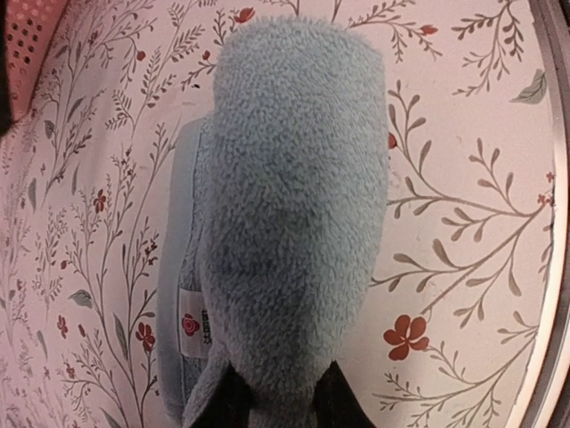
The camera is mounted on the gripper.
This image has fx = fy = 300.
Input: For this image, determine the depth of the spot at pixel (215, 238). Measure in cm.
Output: roughly 7.7 cm
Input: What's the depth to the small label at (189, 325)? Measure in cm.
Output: roughly 11.4 cm
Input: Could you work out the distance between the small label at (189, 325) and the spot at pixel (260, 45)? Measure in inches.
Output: roughly 4.1 in
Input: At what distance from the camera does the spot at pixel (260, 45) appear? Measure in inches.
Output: roughly 2.9 in
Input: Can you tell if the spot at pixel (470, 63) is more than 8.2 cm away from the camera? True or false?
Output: true
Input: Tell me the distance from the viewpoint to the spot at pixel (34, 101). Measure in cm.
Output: roughly 23.6 cm
